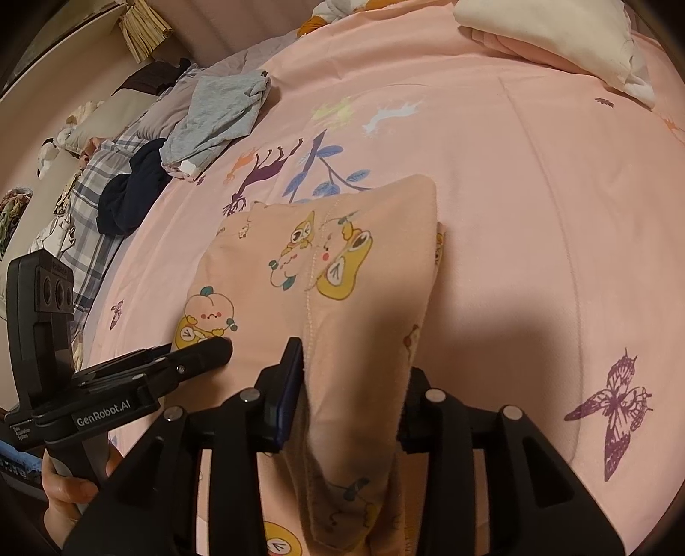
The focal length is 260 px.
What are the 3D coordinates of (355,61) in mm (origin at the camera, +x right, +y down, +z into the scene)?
(17, -363, 322)

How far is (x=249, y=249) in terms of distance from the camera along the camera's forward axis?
16.7cm

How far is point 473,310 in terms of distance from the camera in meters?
0.11

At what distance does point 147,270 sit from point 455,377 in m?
0.42

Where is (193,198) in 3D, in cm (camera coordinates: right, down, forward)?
(-24.7, -13.4, 36.3)

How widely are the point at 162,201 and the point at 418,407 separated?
23.46 inches

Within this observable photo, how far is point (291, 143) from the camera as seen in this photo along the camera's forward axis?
29.0 centimetres

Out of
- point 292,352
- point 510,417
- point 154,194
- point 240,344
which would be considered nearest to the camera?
point 510,417

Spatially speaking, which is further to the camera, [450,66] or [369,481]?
[450,66]

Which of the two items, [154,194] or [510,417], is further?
[154,194]

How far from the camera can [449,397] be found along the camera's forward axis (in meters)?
0.07

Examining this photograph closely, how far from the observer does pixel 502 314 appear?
107 millimetres

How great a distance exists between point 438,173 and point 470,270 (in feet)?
0.26

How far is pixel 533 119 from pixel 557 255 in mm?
141

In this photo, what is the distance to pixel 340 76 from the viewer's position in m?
0.35

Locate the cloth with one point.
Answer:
[342, 273]

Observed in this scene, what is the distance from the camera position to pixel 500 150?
15.1cm

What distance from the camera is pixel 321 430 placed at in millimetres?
79
